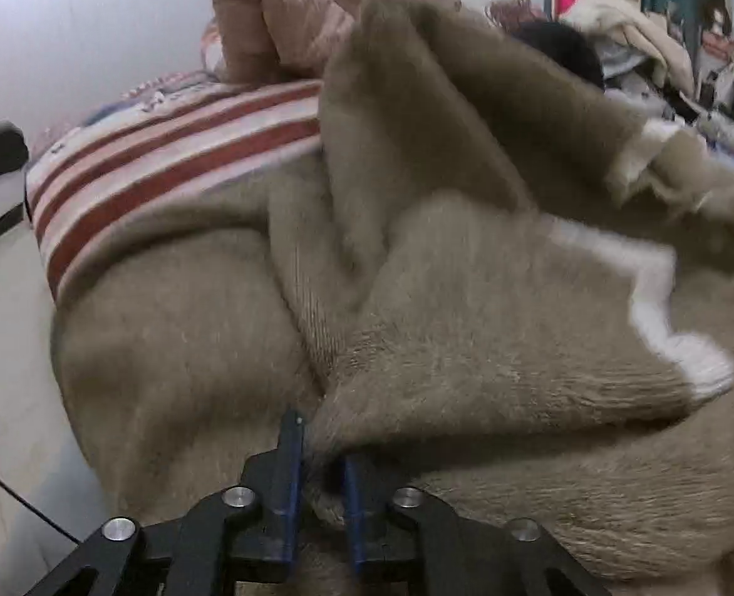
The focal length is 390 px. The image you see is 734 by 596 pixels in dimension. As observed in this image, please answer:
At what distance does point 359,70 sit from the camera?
0.198 metres

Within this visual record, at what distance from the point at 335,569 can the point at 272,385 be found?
6.9 centimetres

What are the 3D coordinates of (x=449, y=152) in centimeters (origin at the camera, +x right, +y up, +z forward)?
(4.3, 7.3, 18.3)

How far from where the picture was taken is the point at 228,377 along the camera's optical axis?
135mm

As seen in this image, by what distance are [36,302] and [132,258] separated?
4.258 feet

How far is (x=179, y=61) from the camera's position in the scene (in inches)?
70.03

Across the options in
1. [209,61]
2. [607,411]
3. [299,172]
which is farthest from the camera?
[209,61]

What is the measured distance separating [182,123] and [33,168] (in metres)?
0.386

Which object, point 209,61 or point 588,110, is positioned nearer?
point 588,110

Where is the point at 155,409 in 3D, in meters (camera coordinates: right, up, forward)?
(-0.082, -0.043, 0.131)

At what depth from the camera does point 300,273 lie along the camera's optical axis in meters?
0.164

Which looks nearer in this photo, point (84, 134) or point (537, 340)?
point (537, 340)

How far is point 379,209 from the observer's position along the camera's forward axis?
7.19 inches

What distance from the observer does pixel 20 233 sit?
1.371 m

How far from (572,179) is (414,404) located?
0.585ft

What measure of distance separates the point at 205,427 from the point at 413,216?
12.1cm

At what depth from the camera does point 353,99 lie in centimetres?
20.4

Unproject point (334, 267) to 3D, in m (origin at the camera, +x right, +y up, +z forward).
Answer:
(-0.014, 0.013, 0.168)

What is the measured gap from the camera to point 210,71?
2.456 feet

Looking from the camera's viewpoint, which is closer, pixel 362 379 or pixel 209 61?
pixel 362 379

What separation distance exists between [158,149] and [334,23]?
426mm

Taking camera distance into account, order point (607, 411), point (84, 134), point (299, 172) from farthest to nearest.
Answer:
1. point (84, 134)
2. point (299, 172)
3. point (607, 411)

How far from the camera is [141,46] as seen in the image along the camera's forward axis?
1.557m
